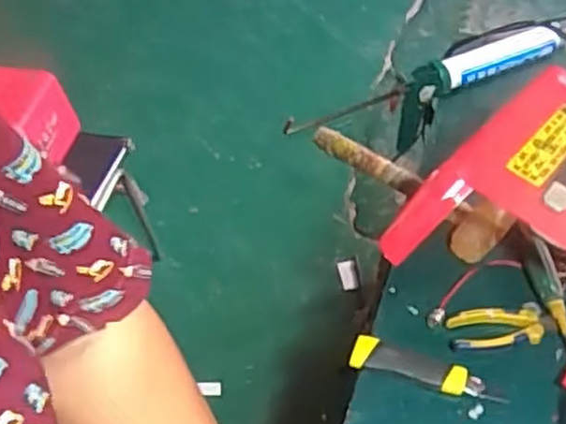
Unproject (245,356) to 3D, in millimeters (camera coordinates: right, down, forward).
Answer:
(-83, 324, 1609)

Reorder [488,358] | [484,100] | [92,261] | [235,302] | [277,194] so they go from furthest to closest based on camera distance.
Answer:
1. [277,194]
2. [235,302]
3. [484,100]
4. [488,358]
5. [92,261]

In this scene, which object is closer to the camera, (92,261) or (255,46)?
(92,261)

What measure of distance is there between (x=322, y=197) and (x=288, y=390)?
547 millimetres

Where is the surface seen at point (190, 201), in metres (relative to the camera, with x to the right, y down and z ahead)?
(-0.240, -0.027, 1.872)

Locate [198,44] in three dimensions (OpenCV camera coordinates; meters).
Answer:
(-0.276, -0.549, 2.339)

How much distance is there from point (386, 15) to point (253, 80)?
1.763 feet

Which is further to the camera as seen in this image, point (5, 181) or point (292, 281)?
point (292, 281)

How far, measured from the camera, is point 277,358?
1.605m

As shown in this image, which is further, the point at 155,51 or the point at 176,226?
the point at 155,51

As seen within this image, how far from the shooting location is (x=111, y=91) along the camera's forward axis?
6.840ft

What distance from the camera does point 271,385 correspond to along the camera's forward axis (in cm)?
156.3

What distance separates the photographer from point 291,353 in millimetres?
1608

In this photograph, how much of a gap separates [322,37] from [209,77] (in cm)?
46.0

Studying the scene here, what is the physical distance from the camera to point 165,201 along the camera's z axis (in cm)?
186.6

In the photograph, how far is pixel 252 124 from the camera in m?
2.028

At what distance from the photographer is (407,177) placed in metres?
0.942

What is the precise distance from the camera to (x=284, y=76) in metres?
2.188

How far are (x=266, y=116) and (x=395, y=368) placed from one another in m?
1.349

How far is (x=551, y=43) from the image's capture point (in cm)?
108.7

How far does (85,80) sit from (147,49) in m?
0.271

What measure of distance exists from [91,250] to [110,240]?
1.2 centimetres

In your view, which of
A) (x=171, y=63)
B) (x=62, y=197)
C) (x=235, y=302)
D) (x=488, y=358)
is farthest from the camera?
(x=171, y=63)
